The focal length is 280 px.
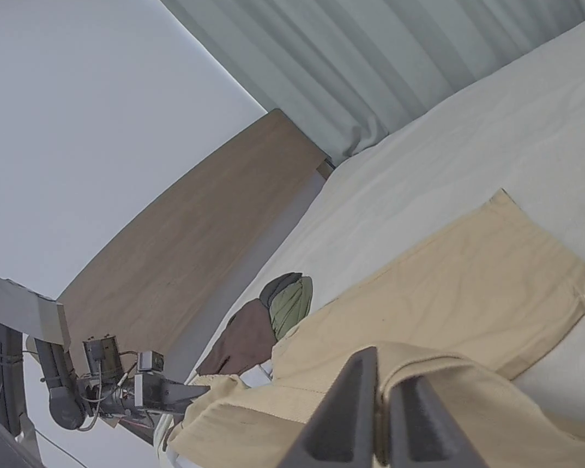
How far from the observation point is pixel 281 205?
1.34m

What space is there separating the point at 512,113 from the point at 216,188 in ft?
3.62

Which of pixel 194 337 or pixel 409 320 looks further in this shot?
pixel 194 337

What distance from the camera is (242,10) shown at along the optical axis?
3.706 ft

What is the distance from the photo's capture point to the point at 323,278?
647 mm

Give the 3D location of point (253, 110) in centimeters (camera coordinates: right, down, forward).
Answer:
(-23.3, -65.3, 148.0)

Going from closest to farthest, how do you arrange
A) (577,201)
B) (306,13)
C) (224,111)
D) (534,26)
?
(577,201) < (534,26) < (306,13) < (224,111)

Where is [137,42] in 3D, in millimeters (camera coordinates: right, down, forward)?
(-862, -924, 1246)

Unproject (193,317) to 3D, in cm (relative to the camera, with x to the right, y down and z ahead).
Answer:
(-36.5, 29.9, 103.6)

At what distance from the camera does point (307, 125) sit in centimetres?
140.3

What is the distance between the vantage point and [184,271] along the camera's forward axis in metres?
1.07

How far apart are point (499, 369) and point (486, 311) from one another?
0.228 feet

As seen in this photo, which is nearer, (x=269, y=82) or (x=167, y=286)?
(x=167, y=286)

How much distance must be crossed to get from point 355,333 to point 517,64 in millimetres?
953

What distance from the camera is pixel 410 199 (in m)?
0.57

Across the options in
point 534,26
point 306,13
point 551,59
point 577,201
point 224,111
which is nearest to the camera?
point 577,201

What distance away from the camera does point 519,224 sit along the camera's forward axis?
26.5 cm

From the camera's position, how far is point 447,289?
0.30 meters

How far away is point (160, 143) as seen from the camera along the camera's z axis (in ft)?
3.98

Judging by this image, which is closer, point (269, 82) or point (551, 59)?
point (551, 59)

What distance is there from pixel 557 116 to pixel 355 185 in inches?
28.05

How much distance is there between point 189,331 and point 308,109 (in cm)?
110.5

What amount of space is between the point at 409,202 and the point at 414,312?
304mm
